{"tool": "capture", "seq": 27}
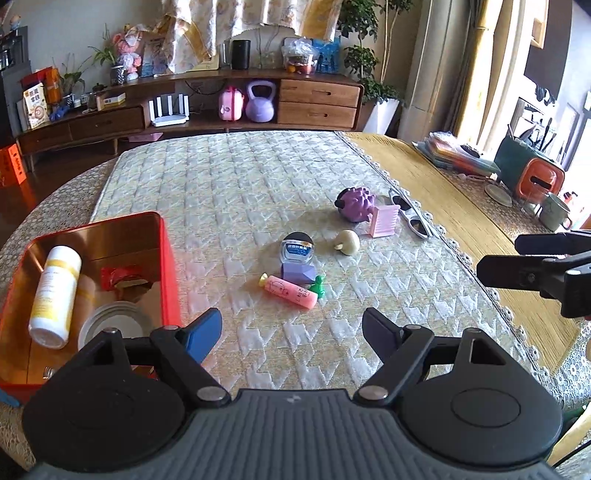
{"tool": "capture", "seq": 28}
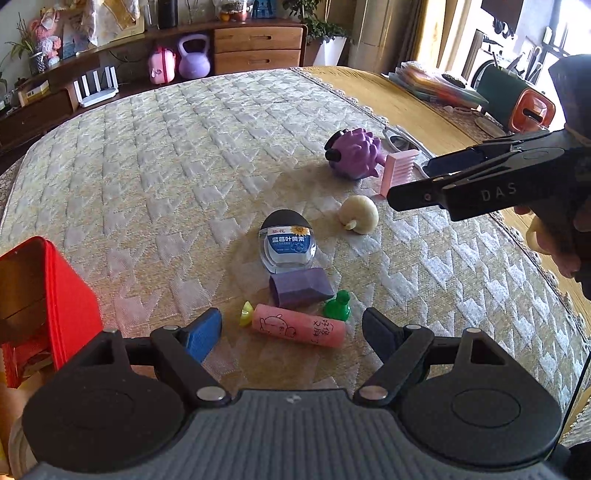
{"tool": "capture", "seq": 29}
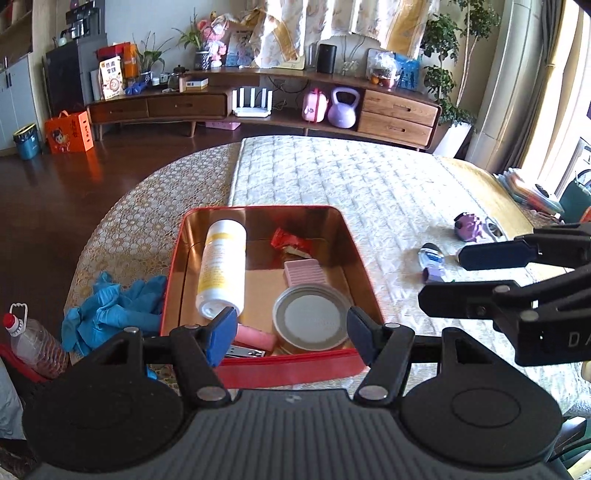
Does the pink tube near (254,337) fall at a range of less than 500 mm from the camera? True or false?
True.

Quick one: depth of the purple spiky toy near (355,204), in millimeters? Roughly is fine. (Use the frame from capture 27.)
354 mm.

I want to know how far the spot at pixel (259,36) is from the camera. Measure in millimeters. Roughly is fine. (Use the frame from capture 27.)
1450 mm.

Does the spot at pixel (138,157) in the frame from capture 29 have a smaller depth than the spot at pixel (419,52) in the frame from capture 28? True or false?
False.

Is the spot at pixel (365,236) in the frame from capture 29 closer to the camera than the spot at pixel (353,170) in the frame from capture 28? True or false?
False.

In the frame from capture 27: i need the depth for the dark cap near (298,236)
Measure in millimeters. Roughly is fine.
331 mm.

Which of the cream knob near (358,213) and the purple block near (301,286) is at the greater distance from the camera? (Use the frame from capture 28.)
The cream knob.

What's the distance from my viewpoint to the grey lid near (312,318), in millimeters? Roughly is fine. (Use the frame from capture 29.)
254 mm.

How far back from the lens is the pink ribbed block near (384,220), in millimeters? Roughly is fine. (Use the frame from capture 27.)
355 mm.

